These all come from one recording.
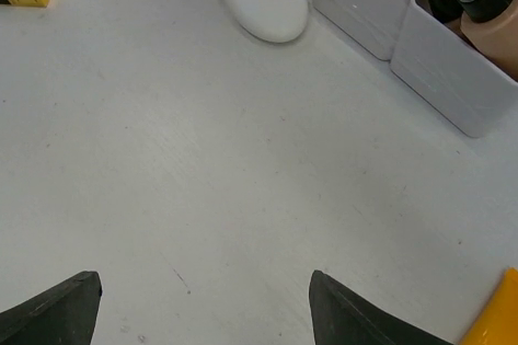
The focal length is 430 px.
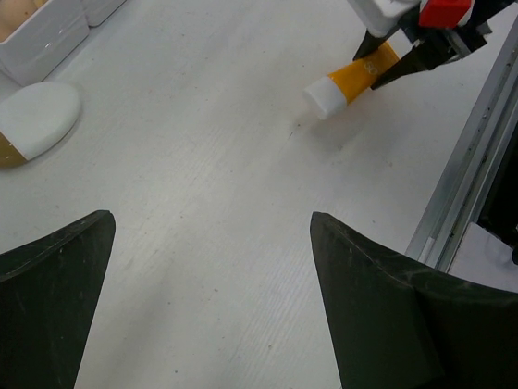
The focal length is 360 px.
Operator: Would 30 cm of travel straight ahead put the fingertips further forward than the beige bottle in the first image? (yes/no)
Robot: yes
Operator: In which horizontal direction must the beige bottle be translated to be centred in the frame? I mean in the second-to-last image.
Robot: left
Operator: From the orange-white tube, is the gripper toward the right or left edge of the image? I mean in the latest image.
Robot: left
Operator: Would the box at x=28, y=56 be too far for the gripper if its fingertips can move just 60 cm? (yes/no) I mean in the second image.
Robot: no
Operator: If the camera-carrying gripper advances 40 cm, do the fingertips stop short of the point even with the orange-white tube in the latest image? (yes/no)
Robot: no
